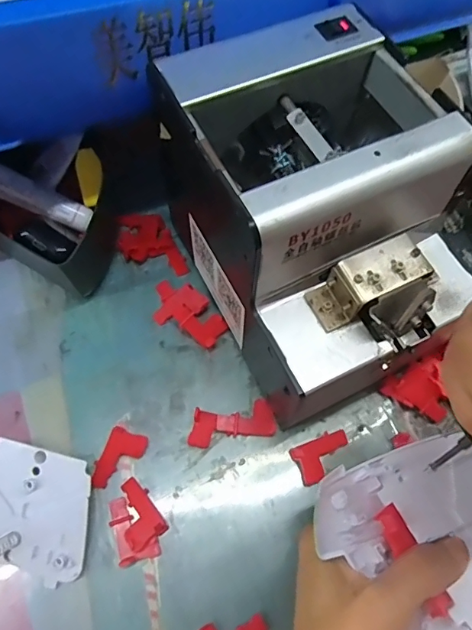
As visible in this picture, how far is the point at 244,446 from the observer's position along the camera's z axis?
0.971 ft

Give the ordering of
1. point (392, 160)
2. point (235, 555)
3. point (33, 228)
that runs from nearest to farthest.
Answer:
point (392, 160), point (235, 555), point (33, 228)

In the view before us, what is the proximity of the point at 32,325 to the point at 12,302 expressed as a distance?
25 mm

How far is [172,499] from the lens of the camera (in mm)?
280

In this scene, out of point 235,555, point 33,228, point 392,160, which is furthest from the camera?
point 33,228

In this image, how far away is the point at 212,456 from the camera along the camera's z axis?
293mm

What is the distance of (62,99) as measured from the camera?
0.852ft

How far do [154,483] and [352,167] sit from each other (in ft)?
0.70

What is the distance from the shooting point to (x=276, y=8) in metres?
0.26

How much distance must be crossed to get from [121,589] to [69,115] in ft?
0.90

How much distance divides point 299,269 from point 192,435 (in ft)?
0.41

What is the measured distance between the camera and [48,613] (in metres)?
0.25

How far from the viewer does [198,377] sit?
0.31 metres

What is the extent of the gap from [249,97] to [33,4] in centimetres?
11.0

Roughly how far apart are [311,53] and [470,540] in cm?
25.7

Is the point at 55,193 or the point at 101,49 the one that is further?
the point at 55,193

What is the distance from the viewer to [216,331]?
12.65 inches

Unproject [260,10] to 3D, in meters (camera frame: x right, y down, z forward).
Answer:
(0.014, -0.172, 0.261)

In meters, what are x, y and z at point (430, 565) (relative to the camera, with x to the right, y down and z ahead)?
(0.086, 0.111, 0.204)

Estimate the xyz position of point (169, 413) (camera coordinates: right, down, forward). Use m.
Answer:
(-0.044, 0.065, 0.304)

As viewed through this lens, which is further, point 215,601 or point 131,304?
point 131,304

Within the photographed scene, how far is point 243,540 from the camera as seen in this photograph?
0.894ft

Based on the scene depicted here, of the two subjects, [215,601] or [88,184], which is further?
[88,184]
